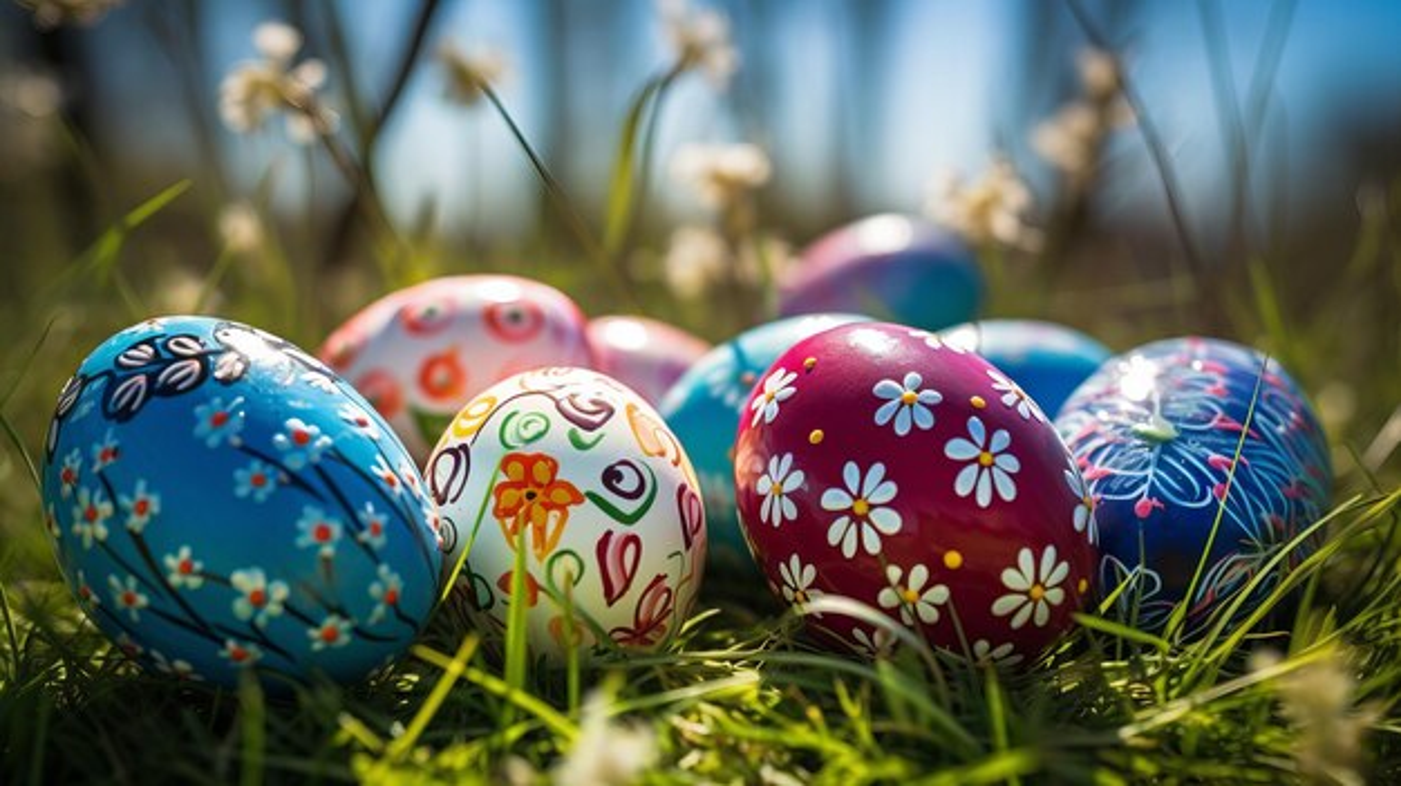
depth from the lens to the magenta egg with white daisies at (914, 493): 22 centimetres
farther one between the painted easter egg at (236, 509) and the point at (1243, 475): The point at (1243, 475)
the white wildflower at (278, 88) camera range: 29 centimetres
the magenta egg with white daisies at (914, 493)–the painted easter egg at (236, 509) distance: 9 centimetres
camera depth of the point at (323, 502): 21 centimetres
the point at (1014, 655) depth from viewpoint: 22 centimetres
